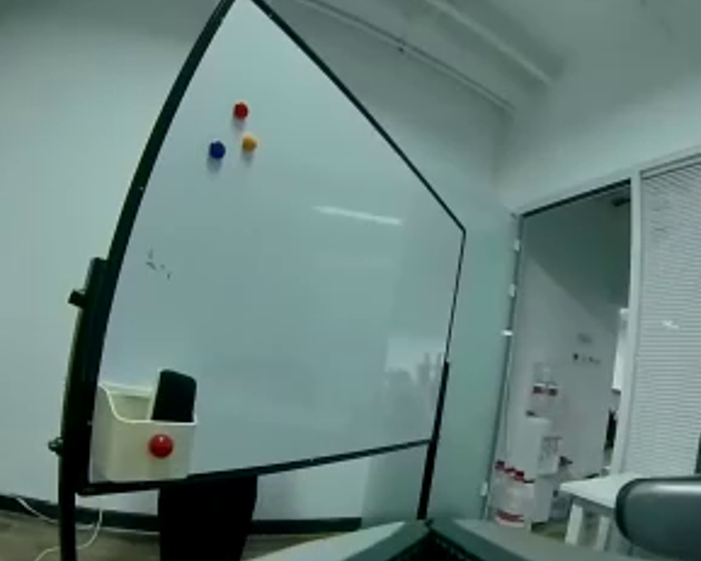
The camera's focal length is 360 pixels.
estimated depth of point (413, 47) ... 256.5 cm
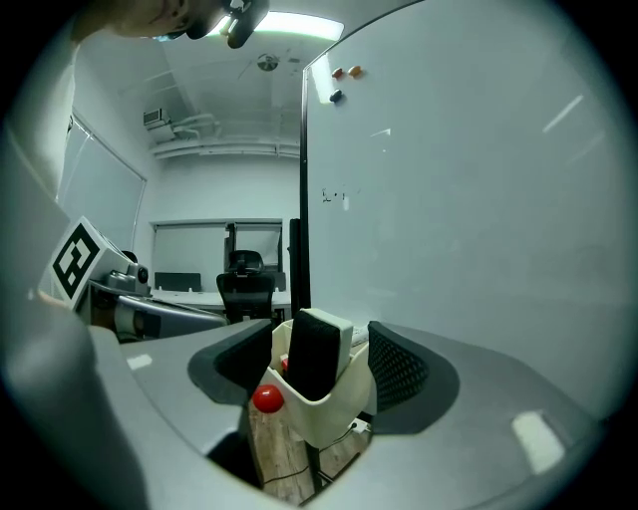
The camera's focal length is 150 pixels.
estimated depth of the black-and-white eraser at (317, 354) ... 10.7 cm
